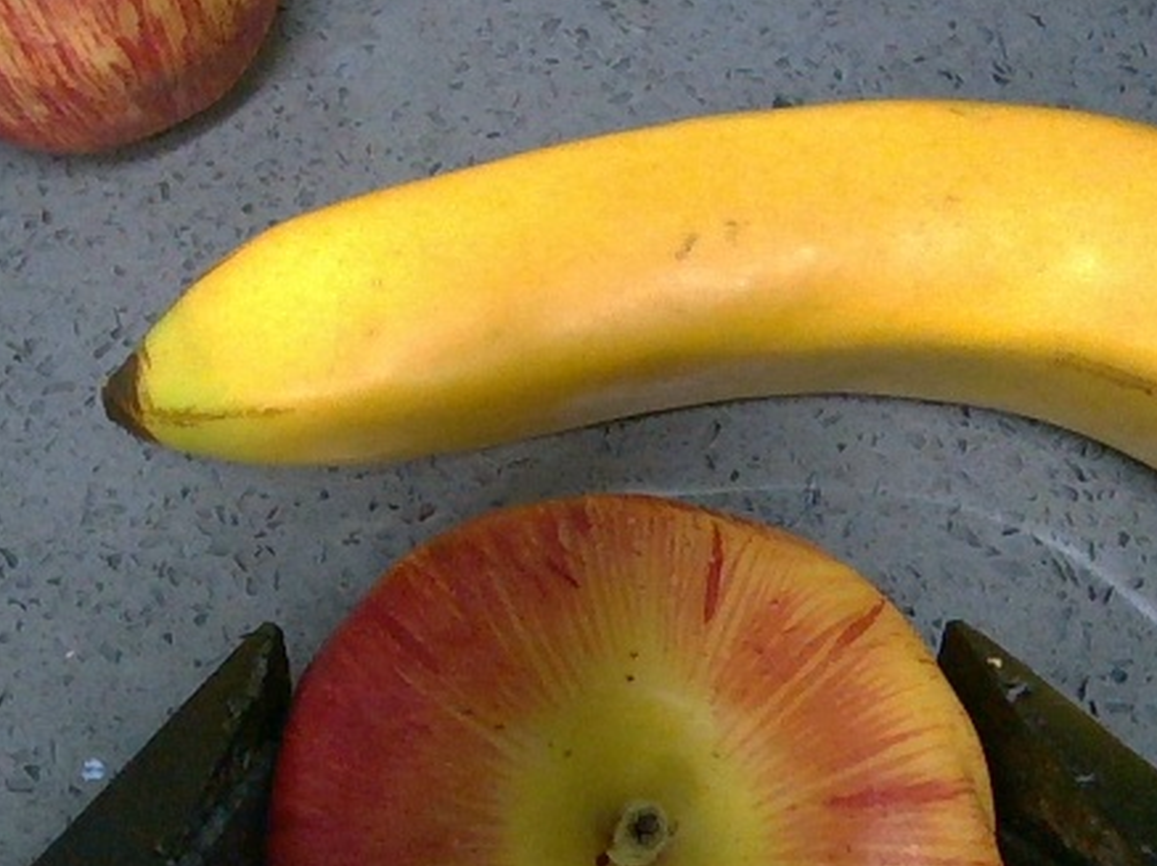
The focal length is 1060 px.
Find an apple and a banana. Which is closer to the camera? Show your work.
Apple: at (631, 777), depth ≈ 7.6 cm
Banana: at (1118, 282), depth ≈ 12.5 cm
Comparison: 7.6 < 12.5
Closer to the camera: apple
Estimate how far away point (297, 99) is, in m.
0.181
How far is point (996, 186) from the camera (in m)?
0.127
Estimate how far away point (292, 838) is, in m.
0.078
